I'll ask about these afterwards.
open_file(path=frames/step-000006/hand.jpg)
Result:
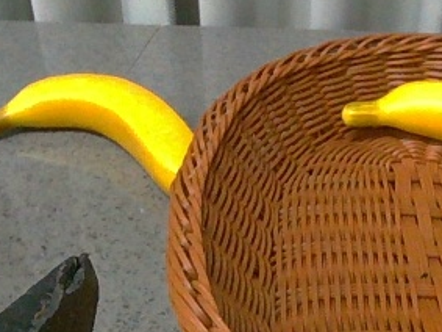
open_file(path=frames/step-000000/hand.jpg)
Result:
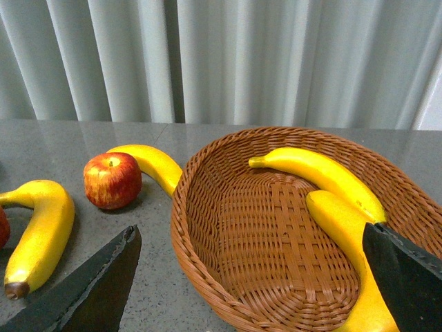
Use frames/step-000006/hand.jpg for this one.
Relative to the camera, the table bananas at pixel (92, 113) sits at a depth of 43 cm.
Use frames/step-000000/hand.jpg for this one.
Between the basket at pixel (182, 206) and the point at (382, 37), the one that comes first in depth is the basket at pixel (182, 206).
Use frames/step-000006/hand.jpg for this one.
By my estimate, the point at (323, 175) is 38 cm from the camera.
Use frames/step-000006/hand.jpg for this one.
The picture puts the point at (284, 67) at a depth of 38 cm.
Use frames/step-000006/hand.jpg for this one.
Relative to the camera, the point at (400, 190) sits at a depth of 36 cm.
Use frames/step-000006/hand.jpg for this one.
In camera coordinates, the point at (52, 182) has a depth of 40 cm.
